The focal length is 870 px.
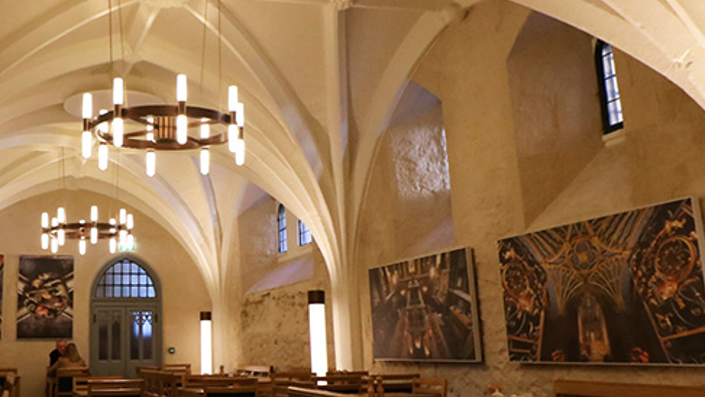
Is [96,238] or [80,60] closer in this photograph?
[80,60]

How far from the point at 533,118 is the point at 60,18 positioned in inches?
196

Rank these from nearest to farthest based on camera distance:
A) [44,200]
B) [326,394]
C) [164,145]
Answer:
[326,394] → [164,145] → [44,200]

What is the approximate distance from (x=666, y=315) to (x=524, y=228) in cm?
185

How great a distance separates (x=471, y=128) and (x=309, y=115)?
2.25 m

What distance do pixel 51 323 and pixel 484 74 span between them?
1262cm

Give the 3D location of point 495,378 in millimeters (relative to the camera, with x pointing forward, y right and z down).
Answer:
(9395, 1355, 1770)

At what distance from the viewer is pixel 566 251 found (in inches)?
327

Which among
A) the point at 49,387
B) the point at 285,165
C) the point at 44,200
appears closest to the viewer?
the point at 285,165

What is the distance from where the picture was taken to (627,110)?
309 inches

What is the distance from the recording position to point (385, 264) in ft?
37.8

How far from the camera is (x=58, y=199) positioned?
62.2 ft

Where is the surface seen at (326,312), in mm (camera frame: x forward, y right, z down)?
(12364, -417, 1546)

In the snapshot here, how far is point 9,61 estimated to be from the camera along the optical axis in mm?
8905

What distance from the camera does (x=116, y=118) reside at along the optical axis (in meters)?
6.85

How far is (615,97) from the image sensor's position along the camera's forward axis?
8499 millimetres

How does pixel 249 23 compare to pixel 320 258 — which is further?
pixel 320 258

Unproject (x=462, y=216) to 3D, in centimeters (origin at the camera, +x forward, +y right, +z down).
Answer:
(995, 114, 17)

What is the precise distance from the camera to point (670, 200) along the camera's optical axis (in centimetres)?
734

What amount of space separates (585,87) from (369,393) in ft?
11.4

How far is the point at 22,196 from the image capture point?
60.6 ft

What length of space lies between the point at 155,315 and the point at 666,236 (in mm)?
14164

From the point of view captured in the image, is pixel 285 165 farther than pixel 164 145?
Yes
